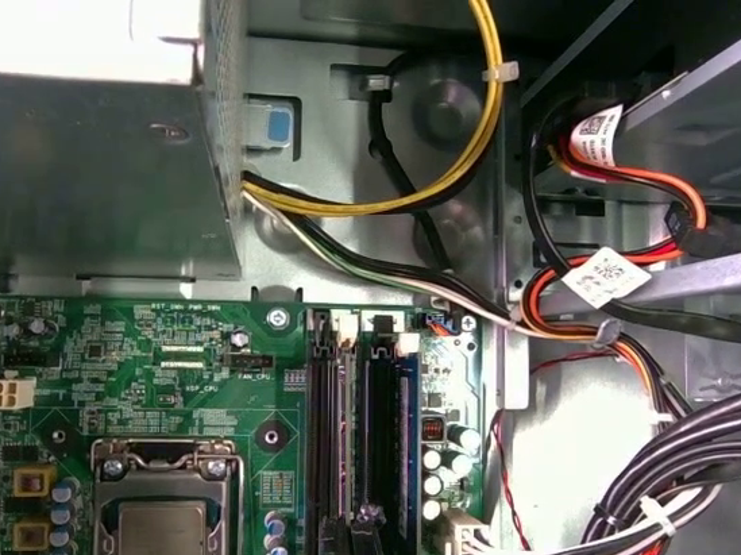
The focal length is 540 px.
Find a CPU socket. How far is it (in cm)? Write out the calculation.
Location: (169, 496)
Endpoints: (95, 534), (242, 534)
Size in the image = 242 - 95 = 147 px
True size ~ 5.1 cm
Distance from the camera = focal length * true size / size in the image = 540 * 5.1 / 147 = 18.7 cm
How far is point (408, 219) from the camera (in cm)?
21.6
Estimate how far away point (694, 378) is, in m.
0.168
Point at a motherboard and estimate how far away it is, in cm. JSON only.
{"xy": [99, 455], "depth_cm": 18.8}
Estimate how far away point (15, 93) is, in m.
0.060
